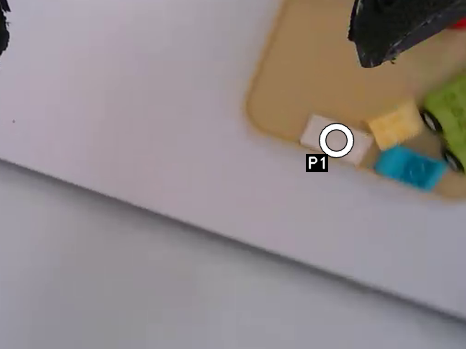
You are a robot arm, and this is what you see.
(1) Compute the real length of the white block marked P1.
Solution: 6.6 cm.
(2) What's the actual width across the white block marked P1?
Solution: 3.4 cm.
